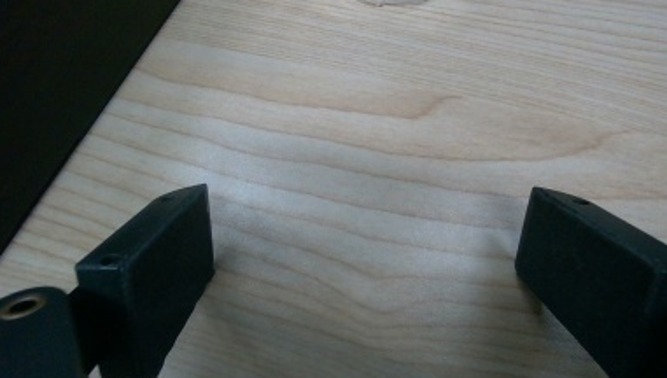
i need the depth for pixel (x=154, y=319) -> 0.063 meters
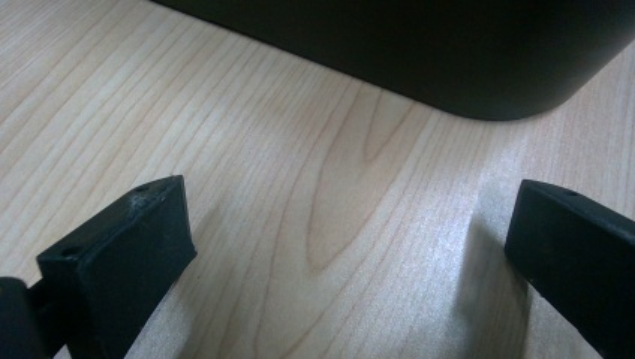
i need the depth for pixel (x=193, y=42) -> 0.129 meters
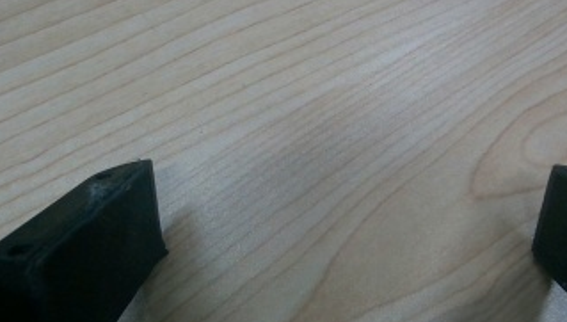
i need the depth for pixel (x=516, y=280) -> 0.089 meters
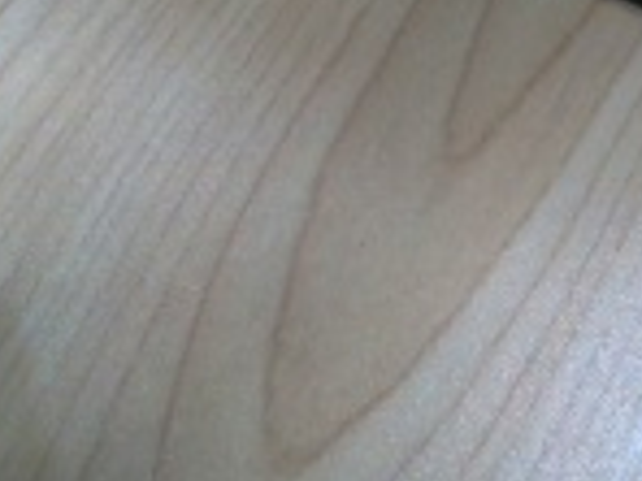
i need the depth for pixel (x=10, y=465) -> 0.093 meters
